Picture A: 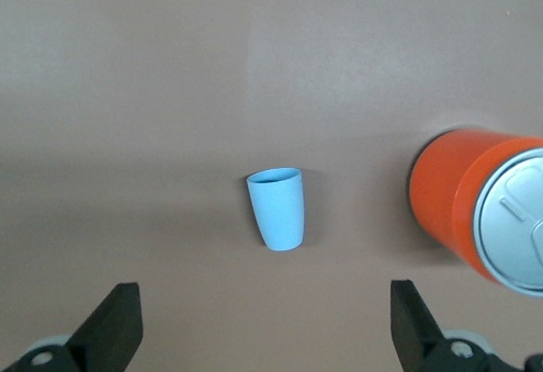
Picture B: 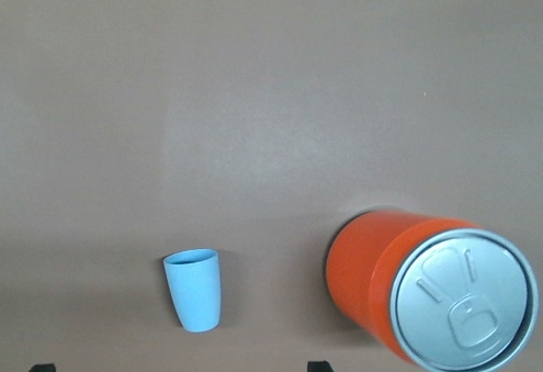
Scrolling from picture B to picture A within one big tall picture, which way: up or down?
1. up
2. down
2. down
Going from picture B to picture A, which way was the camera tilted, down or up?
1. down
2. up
1. down
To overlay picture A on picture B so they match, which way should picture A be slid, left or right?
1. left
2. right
1. left
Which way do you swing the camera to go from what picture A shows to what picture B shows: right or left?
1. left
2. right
2. right
